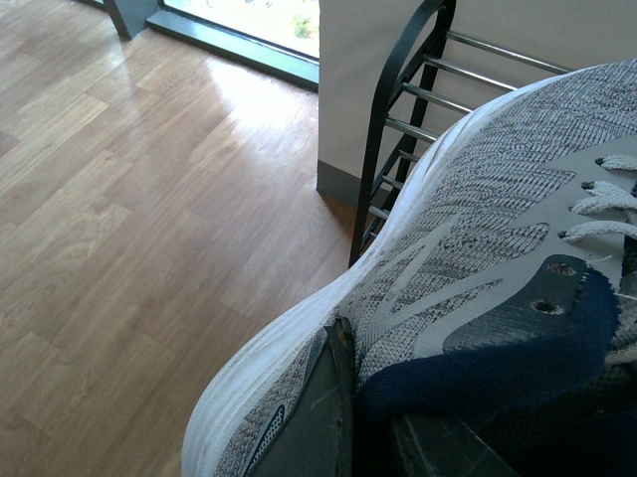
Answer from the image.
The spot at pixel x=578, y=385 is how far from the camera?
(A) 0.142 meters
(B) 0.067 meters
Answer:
B
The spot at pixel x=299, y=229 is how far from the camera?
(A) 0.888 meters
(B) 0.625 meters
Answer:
A
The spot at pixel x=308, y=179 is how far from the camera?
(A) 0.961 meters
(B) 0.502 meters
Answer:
A
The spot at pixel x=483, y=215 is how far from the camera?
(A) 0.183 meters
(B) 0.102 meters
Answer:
B
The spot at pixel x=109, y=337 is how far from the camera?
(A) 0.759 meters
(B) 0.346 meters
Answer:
A
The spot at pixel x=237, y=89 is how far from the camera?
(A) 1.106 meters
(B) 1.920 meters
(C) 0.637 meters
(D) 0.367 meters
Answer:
A
